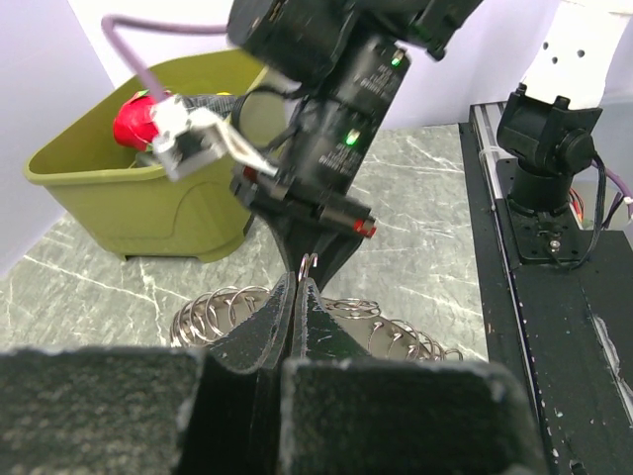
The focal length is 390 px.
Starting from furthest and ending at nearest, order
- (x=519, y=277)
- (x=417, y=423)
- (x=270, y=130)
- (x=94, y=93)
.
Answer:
(x=94, y=93)
(x=270, y=130)
(x=519, y=277)
(x=417, y=423)

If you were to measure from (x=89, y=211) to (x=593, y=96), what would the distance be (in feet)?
1.870

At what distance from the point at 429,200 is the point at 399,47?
0.319 m

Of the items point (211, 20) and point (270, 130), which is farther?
point (211, 20)

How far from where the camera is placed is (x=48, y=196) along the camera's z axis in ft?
2.254

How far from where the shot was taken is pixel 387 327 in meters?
0.409

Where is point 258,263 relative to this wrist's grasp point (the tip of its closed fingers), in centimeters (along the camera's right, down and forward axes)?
(-7.0, 1.4, 37.1)

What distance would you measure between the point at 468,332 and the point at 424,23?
287 mm

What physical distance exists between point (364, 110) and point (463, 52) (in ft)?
1.658

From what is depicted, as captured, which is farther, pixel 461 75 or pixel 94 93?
pixel 94 93

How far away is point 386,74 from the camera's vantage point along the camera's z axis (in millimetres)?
255

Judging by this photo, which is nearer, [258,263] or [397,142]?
[258,263]

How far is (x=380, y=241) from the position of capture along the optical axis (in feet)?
1.657

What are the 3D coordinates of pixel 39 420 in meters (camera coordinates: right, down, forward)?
(-0.022, 0.014, 0.030)

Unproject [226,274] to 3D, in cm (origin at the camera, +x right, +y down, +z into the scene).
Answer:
(-11.7, 4.6, 51.5)

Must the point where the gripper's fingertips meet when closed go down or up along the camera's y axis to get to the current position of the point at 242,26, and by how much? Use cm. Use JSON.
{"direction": "up", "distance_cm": 13.7}

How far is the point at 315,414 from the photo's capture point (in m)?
0.030

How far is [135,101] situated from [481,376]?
647mm

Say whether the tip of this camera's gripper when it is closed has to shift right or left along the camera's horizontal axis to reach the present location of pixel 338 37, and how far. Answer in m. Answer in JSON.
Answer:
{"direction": "right", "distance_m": 0.020}

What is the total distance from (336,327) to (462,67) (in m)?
0.702

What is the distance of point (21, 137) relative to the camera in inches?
24.94

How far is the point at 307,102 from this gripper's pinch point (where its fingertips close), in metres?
0.165

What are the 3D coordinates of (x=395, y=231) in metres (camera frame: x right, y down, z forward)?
(0.106, -0.012, 0.514)

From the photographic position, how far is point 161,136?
0.752 ft

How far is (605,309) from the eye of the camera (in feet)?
1.218

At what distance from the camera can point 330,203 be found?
0.874 feet

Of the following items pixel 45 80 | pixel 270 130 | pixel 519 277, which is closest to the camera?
pixel 519 277
